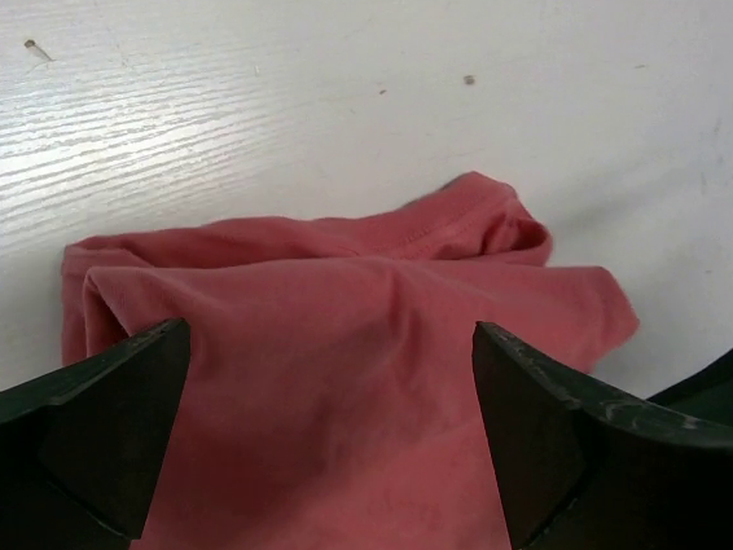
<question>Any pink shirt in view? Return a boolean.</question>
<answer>True</answer>
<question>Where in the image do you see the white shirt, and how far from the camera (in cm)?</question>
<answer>No white shirt in view, so I can't say.</answer>
